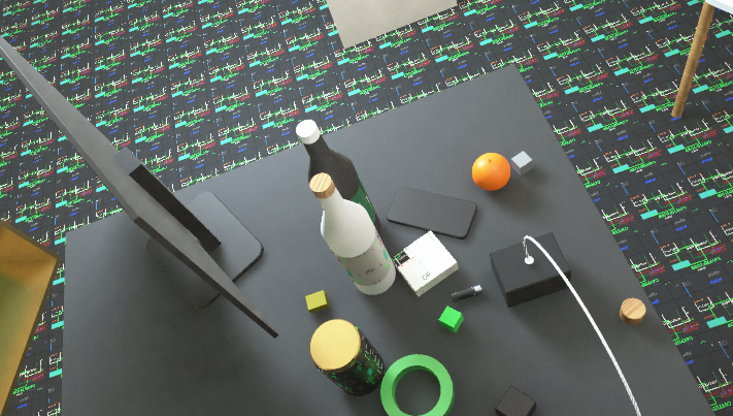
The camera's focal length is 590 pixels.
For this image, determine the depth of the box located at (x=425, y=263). 99.2 cm
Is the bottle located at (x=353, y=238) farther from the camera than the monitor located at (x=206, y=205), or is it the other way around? the monitor
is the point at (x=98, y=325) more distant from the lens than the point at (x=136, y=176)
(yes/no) yes
